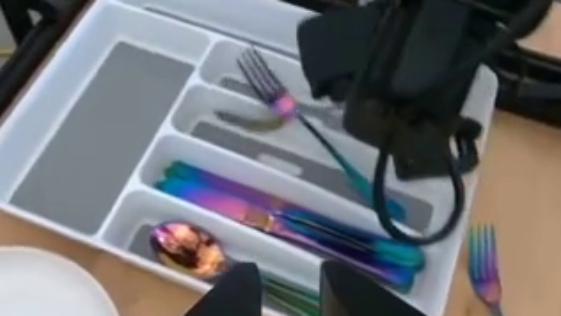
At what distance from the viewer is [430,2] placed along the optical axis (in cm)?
28.4

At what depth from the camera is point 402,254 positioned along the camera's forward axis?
48.9 centimetres

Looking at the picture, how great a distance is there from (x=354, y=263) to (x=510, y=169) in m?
0.191

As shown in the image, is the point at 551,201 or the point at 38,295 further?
the point at 551,201

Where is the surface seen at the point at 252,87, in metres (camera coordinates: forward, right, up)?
(0.579, -0.029, 0.069)

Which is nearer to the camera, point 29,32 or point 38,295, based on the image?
point 38,295

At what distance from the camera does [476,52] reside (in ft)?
0.937

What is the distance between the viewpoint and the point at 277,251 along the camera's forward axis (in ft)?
1.518

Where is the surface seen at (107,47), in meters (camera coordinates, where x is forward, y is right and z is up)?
(0.582, -0.177, 0.112)

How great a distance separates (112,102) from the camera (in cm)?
55.5

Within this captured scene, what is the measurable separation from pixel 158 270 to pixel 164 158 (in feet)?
0.363

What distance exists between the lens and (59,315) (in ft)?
1.432

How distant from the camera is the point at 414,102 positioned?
0.284 meters

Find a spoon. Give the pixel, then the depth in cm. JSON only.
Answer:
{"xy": [185, 244], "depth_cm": 45.9}

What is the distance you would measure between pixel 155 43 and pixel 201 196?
184 mm

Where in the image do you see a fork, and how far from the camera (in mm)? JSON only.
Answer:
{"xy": [267, 80], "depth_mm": 581}

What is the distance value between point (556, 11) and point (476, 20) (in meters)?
0.460

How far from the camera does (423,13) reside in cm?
28.3

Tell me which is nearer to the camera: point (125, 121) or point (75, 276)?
point (75, 276)
